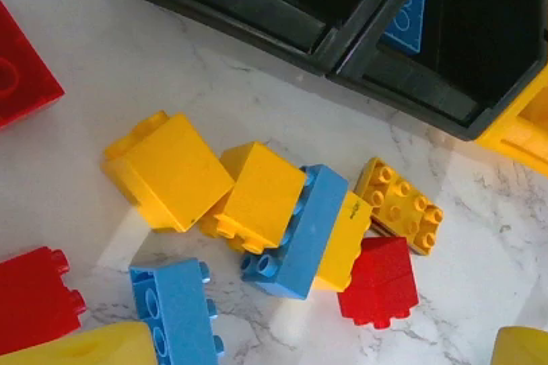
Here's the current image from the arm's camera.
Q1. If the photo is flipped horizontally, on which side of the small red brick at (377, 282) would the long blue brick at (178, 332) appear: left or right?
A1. Right.

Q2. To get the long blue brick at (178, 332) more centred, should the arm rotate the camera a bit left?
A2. Yes.

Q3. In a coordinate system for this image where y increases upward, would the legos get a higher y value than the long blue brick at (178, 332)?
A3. Yes.

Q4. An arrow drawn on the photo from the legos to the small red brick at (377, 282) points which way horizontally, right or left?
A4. Right.

